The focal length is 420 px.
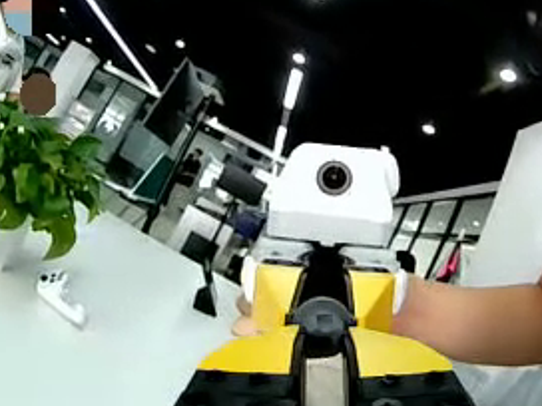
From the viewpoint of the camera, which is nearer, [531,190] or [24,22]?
[24,22]

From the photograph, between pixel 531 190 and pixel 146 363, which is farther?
pixel 531 190

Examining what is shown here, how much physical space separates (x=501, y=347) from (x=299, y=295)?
0.277 metres

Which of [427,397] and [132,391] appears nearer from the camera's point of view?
[427,397]

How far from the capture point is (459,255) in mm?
2636

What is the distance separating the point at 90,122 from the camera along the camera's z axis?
5.185m

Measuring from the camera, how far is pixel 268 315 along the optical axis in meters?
0.162

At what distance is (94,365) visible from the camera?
0.564 meters

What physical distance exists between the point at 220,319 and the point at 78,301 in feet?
1.565

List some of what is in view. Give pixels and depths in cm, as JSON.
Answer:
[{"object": "plant", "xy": [16, 180], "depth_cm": 57.6}]

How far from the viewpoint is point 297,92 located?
15.138 ft

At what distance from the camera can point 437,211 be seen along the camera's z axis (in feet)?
15.814

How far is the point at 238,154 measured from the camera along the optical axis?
550.4 centimetres

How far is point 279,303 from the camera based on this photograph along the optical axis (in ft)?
0.530

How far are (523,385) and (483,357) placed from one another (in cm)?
177.5

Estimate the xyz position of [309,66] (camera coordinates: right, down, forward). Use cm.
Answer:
(37.5, -134.6, 400.1)

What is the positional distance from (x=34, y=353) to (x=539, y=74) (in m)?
3.268

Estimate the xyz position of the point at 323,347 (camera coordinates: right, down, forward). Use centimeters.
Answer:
(1.5, 4.5, 12.4)
